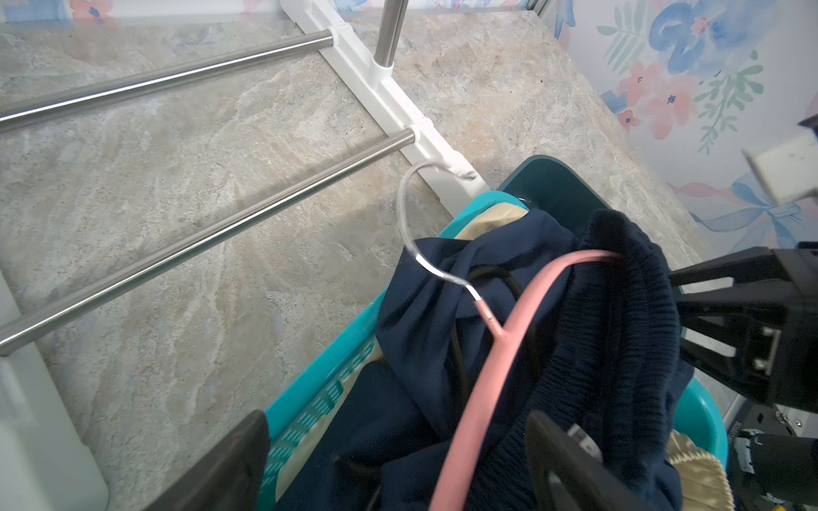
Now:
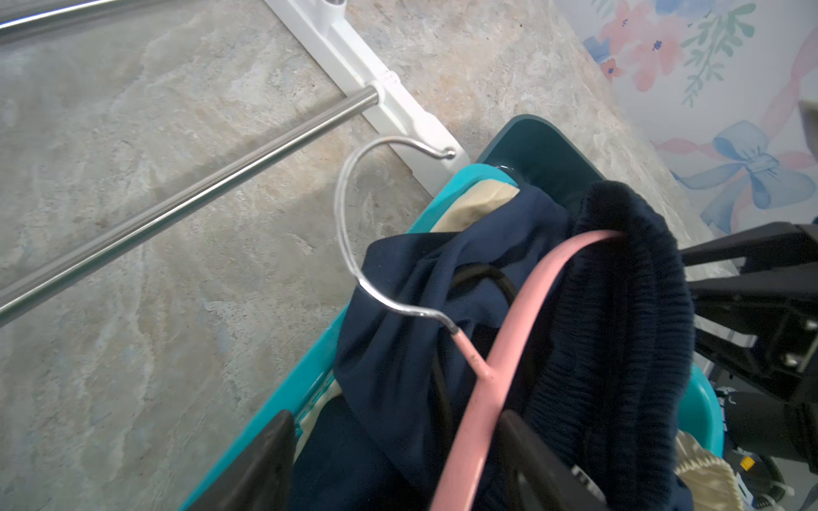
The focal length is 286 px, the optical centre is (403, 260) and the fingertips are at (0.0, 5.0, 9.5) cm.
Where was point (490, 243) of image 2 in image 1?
[500, 248]
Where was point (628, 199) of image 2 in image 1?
[623, 225]
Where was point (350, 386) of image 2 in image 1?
[389, 340]
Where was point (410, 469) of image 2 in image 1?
[431, 410]
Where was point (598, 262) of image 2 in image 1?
[597, 277]
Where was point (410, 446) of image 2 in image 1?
[432, 391]
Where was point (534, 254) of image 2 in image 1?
[540, 263]
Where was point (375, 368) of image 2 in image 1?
[409, 328]
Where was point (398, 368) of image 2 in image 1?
[426, 332]
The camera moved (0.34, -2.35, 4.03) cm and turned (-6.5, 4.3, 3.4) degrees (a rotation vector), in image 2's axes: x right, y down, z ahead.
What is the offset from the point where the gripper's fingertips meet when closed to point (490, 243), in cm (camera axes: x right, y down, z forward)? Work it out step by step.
In image 1: (500, 248)
Lens distortion: small
With the camera's turn undone = (500, 248) rotated by (6.5, -4.3, -3.4) degrees = (476, 211)
Disparity in y = 211 − 243 = -32 px
Pixels from centre = 211 − 260 = -49 px
Depth = (focal length × move down − pixels from centre × move ahead) / disparity = (286 × (-2.35) − (-49) × 4.03) / (-32) = (-672.1 − (-197.47)) / (-32) = -474.63 / (-32) = 14.8 cm
Right of the camera = (x − centre x) × depth / focal length = (490 − 403) × 14.8 / 286 = 4.5 cm
Down from the camera = (y − centre y) × depth / focal length = (243 − 260) × 14.8 / 286 = -0.9 cm
Offset = (right, down, depth) − fingertips = (4.5, -0.9, 14.8) − (0.0, 5.0, 9.5) = (4.5, -5.9, 5.3) cm
Between the fingers? no
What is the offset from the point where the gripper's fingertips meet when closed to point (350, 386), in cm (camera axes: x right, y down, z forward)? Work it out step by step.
In image 1: (389, 340)
Lens distortion: small
With the camera's turn undone = (389, 340) rotated by (6.5, -4.3, -3.4) degrees = (372, 308)
Disparity in y = 308 − 386 = -78 px
Pixels from centre = 308 − 260 = 48 px
Depth = (focal length × move down − pixels from centre × move ahead) / disparity = (286 × (-2.35) − 48 × 4.03) / (-78) = (-672.1 − 193.44) / (-78) = -865.54 / (-78) = 11.1 cm
Right of the camera ≈ -2.0 cm
Down from the camera ≈ 4.6 cm
Offset = (right, down, depth) − fingertips = (-2.0, 4.6, 11.1) − (0.0, 5.0, 9.5) = (-2.0, -0.4, 1.6) cm
Between the fingers? no
